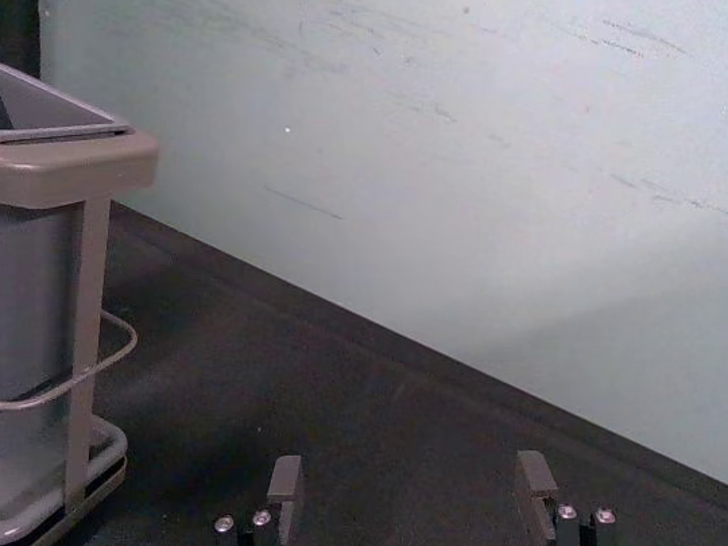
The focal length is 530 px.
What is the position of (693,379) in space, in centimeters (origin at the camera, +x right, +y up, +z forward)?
(42.6, -13.8, 67.3)

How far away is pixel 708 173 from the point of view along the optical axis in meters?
0.58

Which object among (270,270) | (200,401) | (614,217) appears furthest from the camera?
(270,270)

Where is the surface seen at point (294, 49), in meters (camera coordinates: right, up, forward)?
(-0.090, 0.291, 0.690)

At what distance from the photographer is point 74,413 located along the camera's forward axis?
20.6 cm

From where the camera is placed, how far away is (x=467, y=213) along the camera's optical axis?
27.33 inches

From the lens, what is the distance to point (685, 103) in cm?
56.7

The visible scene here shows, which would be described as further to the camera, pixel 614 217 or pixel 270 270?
pixel 270 270

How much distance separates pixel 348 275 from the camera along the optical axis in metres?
0.79

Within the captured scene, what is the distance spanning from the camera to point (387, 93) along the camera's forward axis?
67.1 cm

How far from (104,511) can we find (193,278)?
207 millimetres

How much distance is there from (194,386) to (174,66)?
0.58m

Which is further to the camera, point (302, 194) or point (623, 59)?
point (302, 194)

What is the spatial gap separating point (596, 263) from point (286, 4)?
1.674ft

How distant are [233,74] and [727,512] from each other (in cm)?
71.8

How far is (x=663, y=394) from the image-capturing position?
69.4cm

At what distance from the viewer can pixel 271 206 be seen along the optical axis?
78.7 cm

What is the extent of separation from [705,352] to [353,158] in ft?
1.69

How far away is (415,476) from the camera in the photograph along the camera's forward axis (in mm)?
319

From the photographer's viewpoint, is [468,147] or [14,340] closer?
[14,340]

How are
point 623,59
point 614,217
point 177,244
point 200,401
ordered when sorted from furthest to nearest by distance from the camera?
point 614,217 → point 623,59 → point 177,244 → point 200,401

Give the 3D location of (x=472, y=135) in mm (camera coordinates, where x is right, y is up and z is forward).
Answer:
(134, 170, 654)

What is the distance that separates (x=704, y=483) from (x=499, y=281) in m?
0.37
